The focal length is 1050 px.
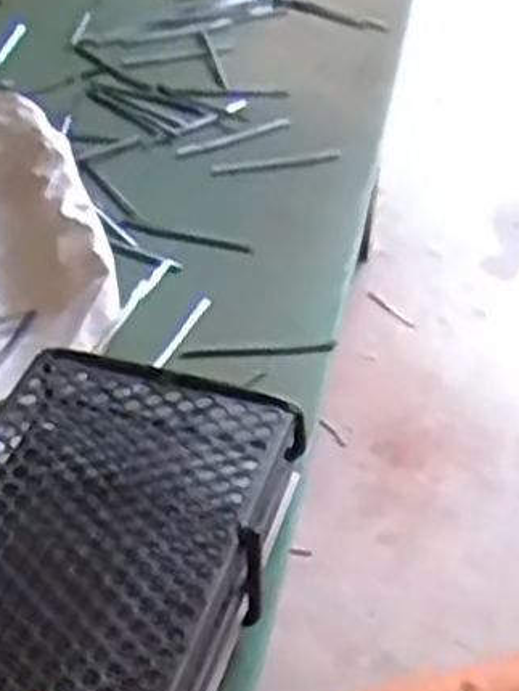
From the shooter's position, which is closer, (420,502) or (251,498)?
(251,498)

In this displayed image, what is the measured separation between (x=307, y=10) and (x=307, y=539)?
627 mm

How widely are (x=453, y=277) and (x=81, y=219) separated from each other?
1.19 meters

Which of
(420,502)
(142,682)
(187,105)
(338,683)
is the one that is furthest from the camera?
(420,502)

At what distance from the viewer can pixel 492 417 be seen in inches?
60.74

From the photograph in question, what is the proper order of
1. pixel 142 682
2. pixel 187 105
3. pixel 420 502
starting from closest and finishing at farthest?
1. pixel 142 682
2. pixel 187 105
3. pixel 420 502

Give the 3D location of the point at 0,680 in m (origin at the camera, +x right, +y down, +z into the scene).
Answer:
(-0.108, 0.140, 0.433)

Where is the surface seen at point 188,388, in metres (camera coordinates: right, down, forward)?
(-0.037, 0.023, 0.561)

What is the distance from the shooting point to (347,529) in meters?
1.36

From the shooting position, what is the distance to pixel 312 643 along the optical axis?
1.19 meters

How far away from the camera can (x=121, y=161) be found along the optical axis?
864mm

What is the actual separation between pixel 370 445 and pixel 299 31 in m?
0.63

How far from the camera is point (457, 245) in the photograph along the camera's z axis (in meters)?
1.88

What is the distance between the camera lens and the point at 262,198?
846mm

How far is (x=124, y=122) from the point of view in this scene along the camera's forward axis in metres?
0.92

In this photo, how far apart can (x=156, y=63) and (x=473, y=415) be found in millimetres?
758

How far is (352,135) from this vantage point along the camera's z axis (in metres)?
0.91

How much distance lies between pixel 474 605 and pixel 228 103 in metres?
0.67

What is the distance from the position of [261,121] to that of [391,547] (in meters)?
0.62

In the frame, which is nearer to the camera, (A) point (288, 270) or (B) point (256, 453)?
(B) point (256, 453)

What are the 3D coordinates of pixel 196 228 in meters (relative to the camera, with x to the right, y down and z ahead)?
(-0.045, -0.083, 0.808)

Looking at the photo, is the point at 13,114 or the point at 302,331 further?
the point at 13,114

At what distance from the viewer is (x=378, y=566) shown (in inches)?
51.20
